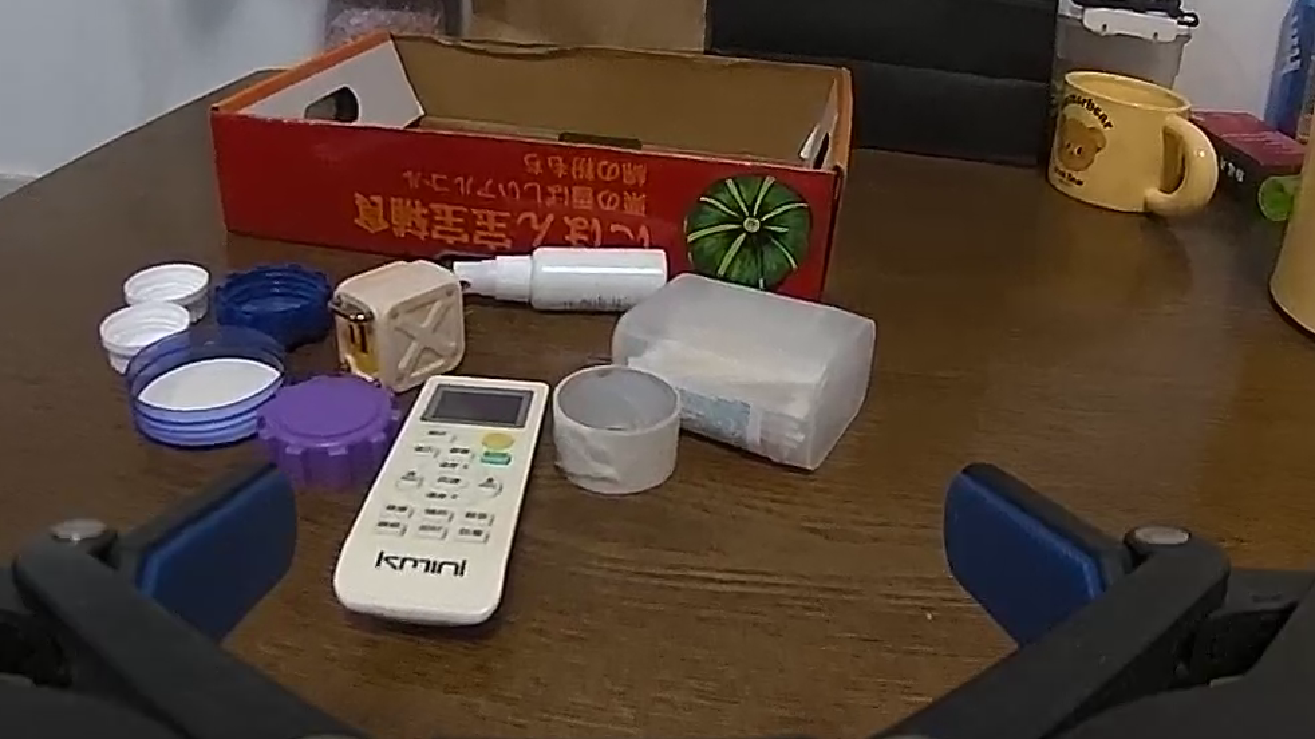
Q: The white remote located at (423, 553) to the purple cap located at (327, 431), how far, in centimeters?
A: 7.9 centimeters
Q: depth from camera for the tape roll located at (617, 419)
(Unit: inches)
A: 13.5 inches
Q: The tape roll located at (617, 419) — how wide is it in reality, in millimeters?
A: 42 millimeters
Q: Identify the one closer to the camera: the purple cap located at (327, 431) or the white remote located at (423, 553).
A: the white remote
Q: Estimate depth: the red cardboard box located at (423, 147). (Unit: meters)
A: 0.480 meters
